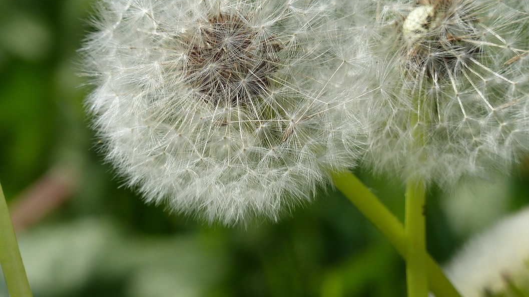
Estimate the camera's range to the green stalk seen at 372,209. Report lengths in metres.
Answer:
Relative to the camera, the green stalk seen at 372,209 sits at a depth of 0.133 m.
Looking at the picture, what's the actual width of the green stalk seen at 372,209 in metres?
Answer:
The green stalk seen at 372,209 measures 0.003 m across.
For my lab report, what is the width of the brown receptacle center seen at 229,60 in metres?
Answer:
The physical width of the brown receptacle center seen at 229,60 comes out to 0.013 m.
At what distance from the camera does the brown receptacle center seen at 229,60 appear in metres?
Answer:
Along the camera's viewing axis, the brown receptacle center seen at 229,60 is 0.143 m out.
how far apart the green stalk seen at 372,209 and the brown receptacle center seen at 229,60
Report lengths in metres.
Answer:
As the crow flies, the green stalk seen at 372,209 to the brown receptacle center seen at 229,60 is 0.030 m.
